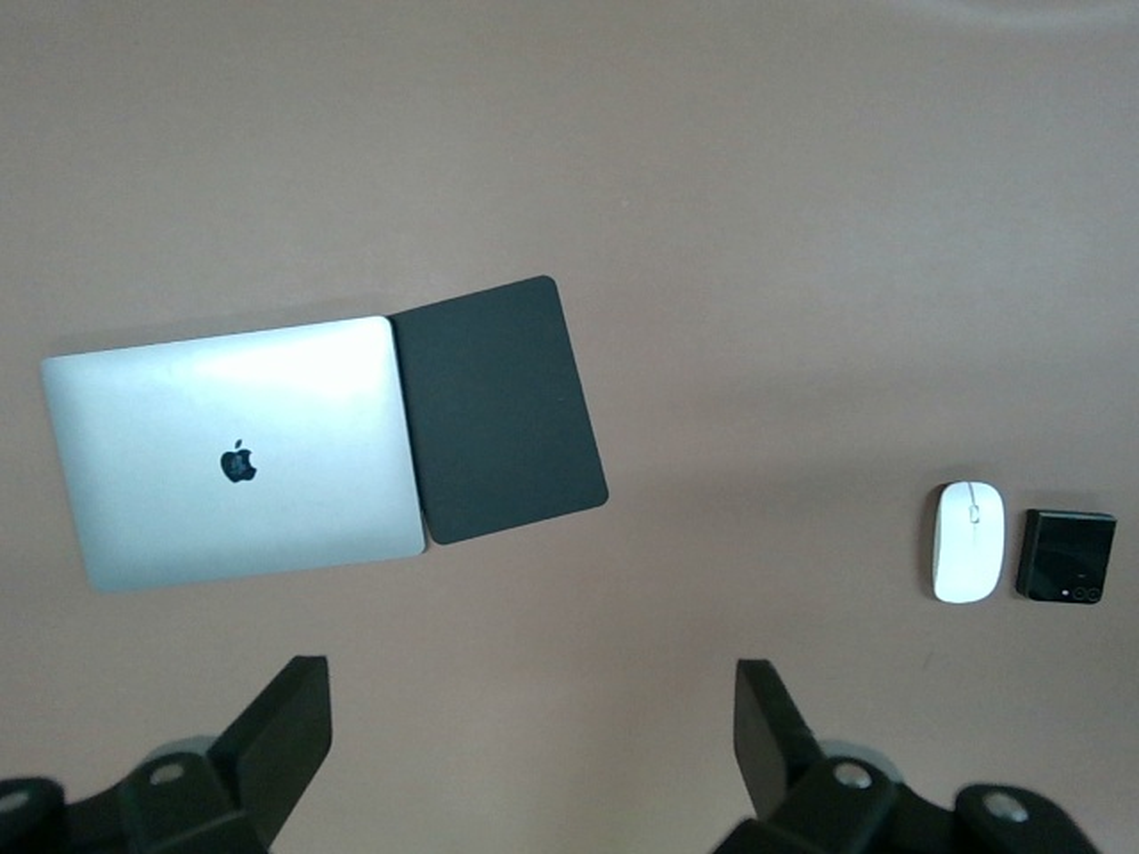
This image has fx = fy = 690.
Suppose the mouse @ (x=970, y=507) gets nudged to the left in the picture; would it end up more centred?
yes

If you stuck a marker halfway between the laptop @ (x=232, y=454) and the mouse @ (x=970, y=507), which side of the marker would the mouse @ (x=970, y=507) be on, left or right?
right

